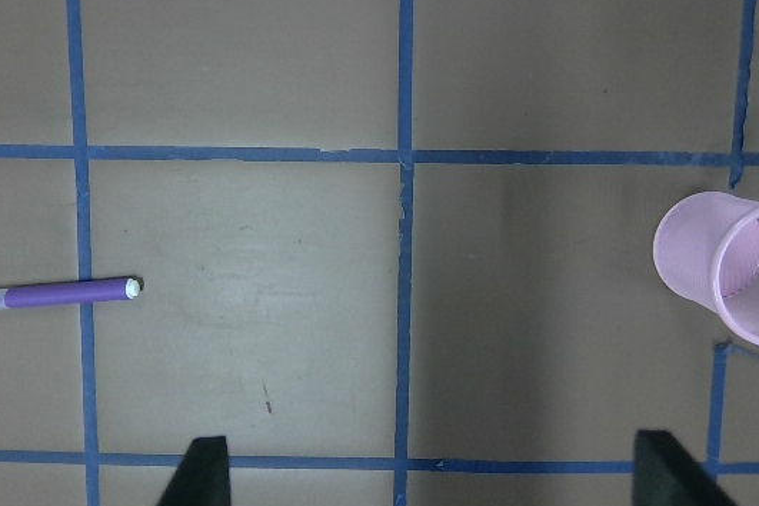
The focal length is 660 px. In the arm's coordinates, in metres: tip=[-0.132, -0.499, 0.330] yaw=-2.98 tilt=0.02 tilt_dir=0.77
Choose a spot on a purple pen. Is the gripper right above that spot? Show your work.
Purple pen: at (106, 289)
Where the gripper would land: (399, 234)
Offset right in the picture ~ -0.217 m
Offset up in the picture ~ -0.038 m
Picture right, in the arm's axes = (cos(yaw), sin(yaw)) = (cos(-2.98), sin(-2.98)) = (-0.987, -0.161)
Picture up, in the arm's axes = (-sin(yaw), cos(yaw)) = (0.161, -0.987)
Move = offset right * picture right + offset up * picture up = -0.217 * (-0.987, -0.161) + (-0.038) * (0.161, -0.987) = (0.208, 0.072) m
Target = tip + move = (-0.132, -0.499) + (0.208, 0.072) = (0.076, -0.427) m
Distance to move = sqrt(0.208**2 + 0.072**2) = 0.220 m
Lined up (within 0.02 m)? 0.220 >= 0.02, so no
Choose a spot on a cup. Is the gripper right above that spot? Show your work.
Cup: at (745, 258)
Where the gripper would land: (399, 234)
Offset right in the picture ~ 0.256 m
Offset up in the picture ~ -0.018 m
Picture right, in the arm's axes = (cos(yaw), sin(yaw)) = (cos(-2.98), sin(-2.98)) = (-0.987, -0.161)
Picture up, in the arm's axes = (-sin(yaw), cos(yaw)) = (0.161, -0.987)
Move = offset right * picture right + offset up * picture up = 0.256 * (-0.987, -0.161) + (-0.018) * (0.161, -0.987) = (-0.256, -0.023) m
Target = tip + move = (-0.132, -0.499) + (-0.256, -0.023) = (-0.388, -0.522) m
Distance to move = sqrt((-0.256)**2 + (-0.023)**2) = 0.257 m
Lined up (within 0.02 m)? 0.257 >= 0.02, so no
